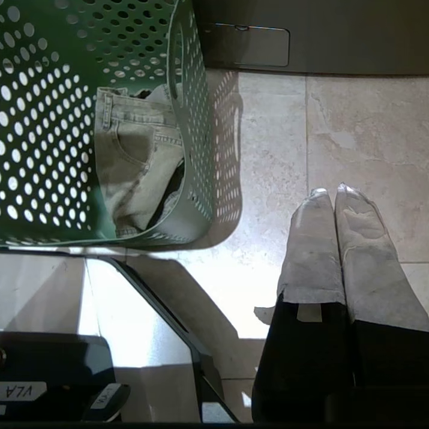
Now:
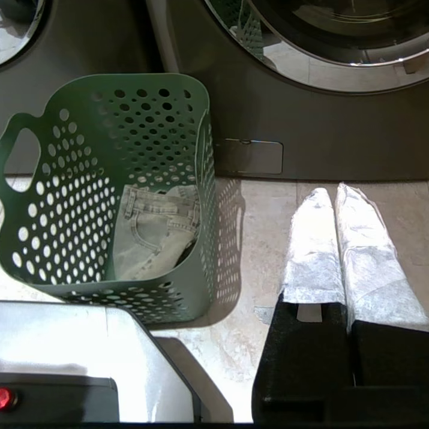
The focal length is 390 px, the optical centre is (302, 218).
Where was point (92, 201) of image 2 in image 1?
[61, 108]
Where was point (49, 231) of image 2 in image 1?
[11, 159]
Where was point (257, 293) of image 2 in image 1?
[260, 210]
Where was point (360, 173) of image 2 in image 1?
[383, 66]
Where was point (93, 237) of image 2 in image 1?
[70, 151]
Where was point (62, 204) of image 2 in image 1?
[21, 122]
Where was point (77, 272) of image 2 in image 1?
[57, 197]
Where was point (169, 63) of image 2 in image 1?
out of view
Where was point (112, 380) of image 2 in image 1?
[102, 338]
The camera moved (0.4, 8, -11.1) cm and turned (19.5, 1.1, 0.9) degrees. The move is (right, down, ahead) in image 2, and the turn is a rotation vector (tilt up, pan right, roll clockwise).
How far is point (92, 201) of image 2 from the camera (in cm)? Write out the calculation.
Match in image 1: (61, 108)
Lens distortion: small
With the camera's turn undone = (61, 108) rotated by (-19.5, -1.1, -0.9) degrees = (58, 247)
Disparity in y = 247 - 201 = 46 px
Pixels from centre = 247 - 218 = 29 px
Depth = (focal length · move down - pixels from centre · move ahead) / disparity = (390 · 8 - 29 · (-11.1)) / 46 = (3120 - (-321.9)) / 46 = 3441.9 / 46 = 74.8 cm
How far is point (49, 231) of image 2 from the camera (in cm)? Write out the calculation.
Match in image 1: (11, 159)
Lens distortion: too large to triangulate
Depth ≈ 60.4 cm
